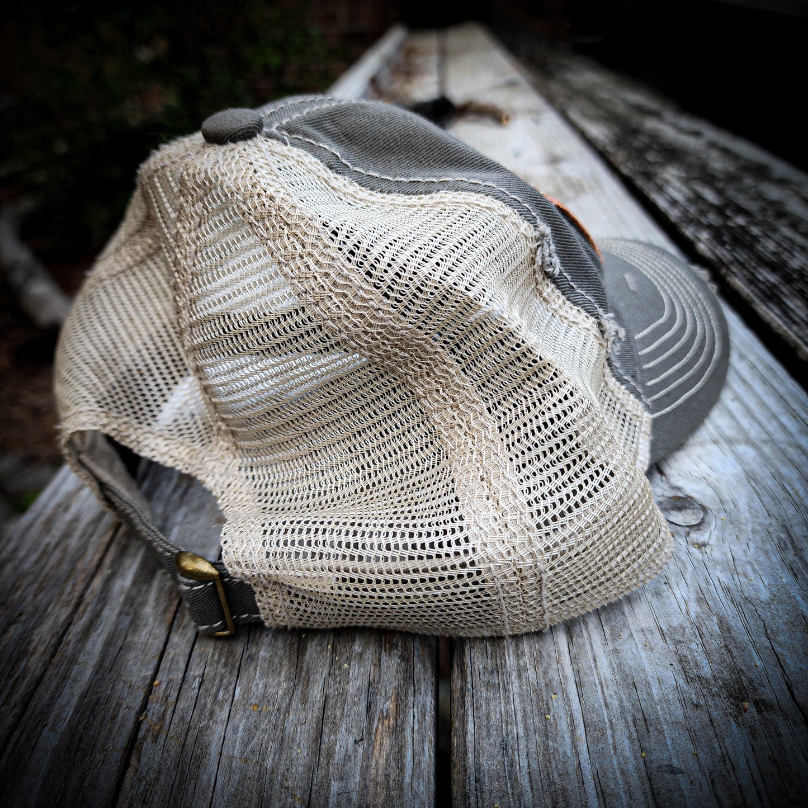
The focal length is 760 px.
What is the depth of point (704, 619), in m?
0.242
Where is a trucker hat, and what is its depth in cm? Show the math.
Pixel: (384, 377)
Endpoints: (84, 285), (671, 450)
Apparent size = sqrt((671 - 84)^2 + (450 - 285)^2) = 610 px
Real size: about 20.0 cm
Distance = focal length * real size / apparent size = 760 * 20.0 / 610 = 24.9 cm
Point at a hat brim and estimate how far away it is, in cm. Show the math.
Pixel: (666, 337)
Endpoints: (642, 243), (691, 434)
Apparent size = sqrt((691 - 642)^2 + (434 - 243)^2) = 197 px
Real size: about 8.1 cm
Distance = focal length * real size / apparent size = 760 * 8.1 / 197 = 31.2 cm
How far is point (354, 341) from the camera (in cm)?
23.8
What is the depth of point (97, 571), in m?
0.287
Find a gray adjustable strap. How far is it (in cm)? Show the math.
Pixel: (180, 564)
Endpoints: (74, 433), (237, 624)
Apparent size = sqrt((237 - 74)^2 + (624 - 433)^2) = 251 px
Real size: about 8.4 cm
Distance = focal length * real size / apparent size = 760 * 8.4 / 251 = 25.4 cm
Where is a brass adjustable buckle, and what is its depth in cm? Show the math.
Pixel: (206, 573)
Endpoints: (185, 550), (235, 632)
Apparent size = sqrt((235 - 185)^2 + (632 - 550)^2) = 96 px
Real size: about 3.1 cm
Distance = focal length * real size / apparent size = 760 * 3.1 / 96 = 24.5 cm
